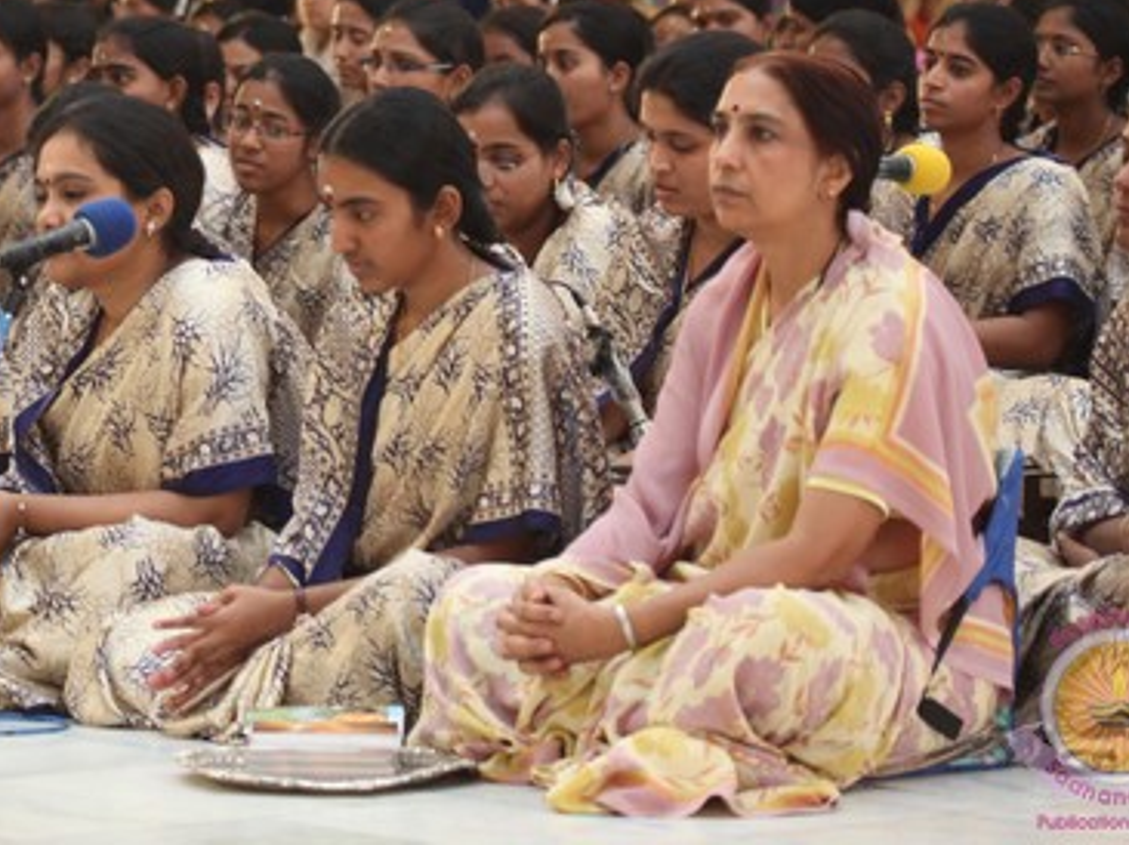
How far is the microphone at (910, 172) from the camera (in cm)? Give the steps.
Edges: (878, 169), (952, 169)
Real span parallel to the image plane ≈ 10.7 cm
Span in pixels = 952 − 878 = 74 px
Focal length ≈ 4400 px
Distance from the camera = focal length × real span / span in pixels = 4400 × 10.7 / 74 = 636.2 cm
